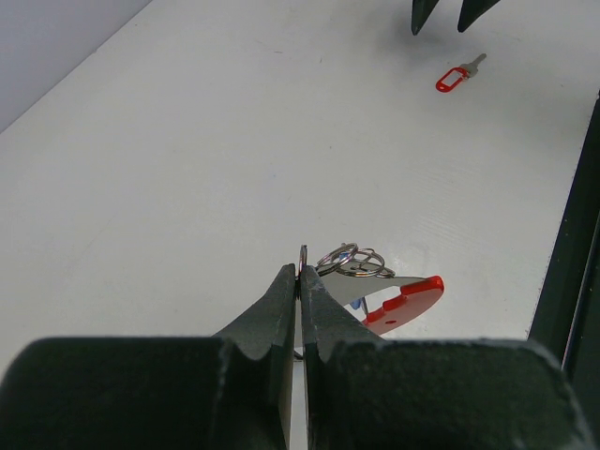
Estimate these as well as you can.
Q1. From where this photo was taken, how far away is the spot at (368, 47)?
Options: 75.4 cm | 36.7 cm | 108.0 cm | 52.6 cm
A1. 52.6 cm

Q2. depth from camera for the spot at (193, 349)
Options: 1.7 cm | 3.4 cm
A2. 3.4 cm

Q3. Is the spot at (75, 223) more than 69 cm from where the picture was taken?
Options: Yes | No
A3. No

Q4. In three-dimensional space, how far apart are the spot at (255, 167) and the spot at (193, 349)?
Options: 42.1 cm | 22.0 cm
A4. 42.1 cm

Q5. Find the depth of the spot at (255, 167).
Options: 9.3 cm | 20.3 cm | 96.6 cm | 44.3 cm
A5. 44.3 cm

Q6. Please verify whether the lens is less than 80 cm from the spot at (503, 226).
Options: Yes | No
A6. Yes

